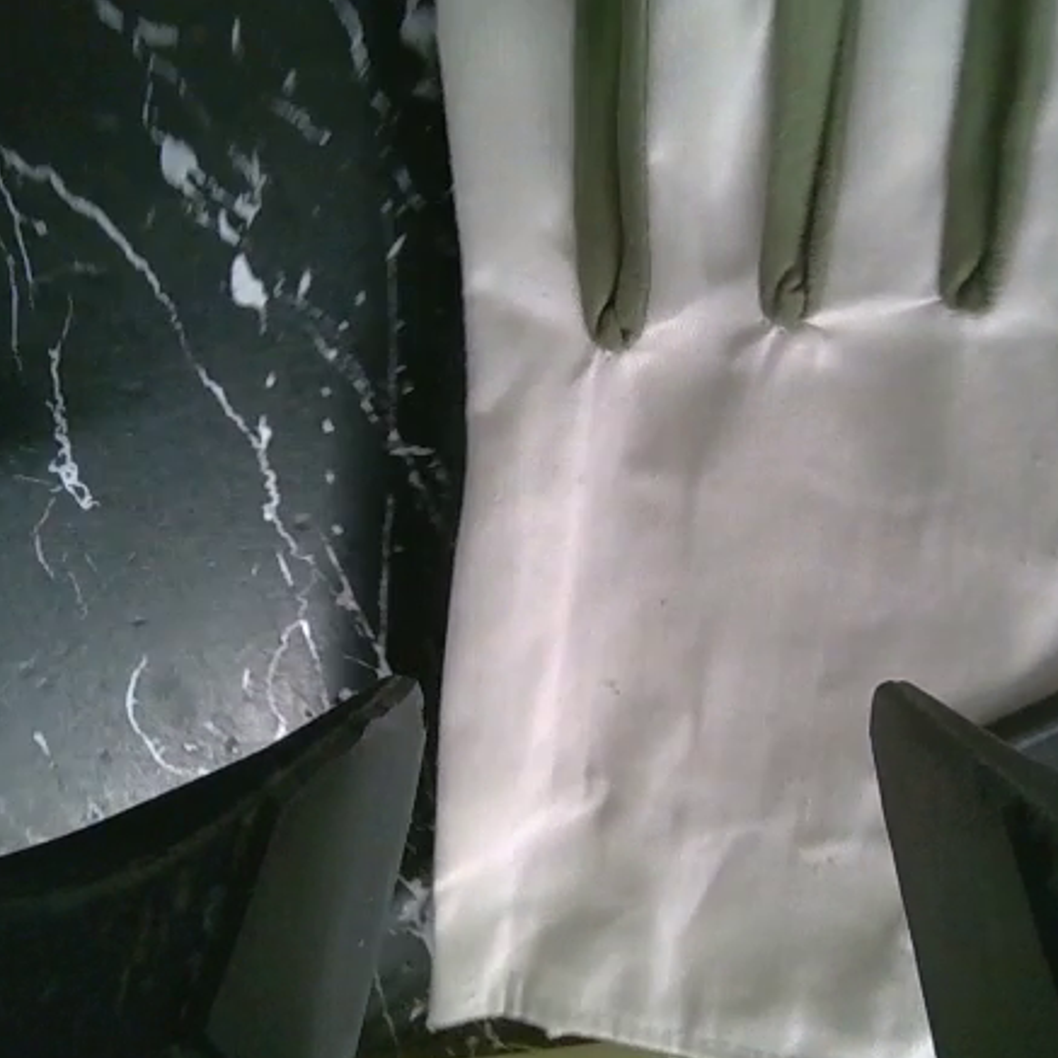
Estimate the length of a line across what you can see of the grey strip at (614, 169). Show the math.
Physical size ≈ 1.3 cm
Opposite edges: (574, 169), (645, 169)
Apparent size = 645 − 574 = 71 px
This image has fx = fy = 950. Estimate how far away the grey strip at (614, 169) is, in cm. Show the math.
Distance from the camera = focal length × physical size / apparent size = 950 × 1.3 / 71 = 17.4 cm
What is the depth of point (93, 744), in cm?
17.4
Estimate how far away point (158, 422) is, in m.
0.17
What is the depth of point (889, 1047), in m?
0.22
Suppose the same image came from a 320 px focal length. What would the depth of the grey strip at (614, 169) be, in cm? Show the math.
Distance from the camera = focal length × physical size / apparent size = 320 × 1.3 / 71 = 5.9 cm
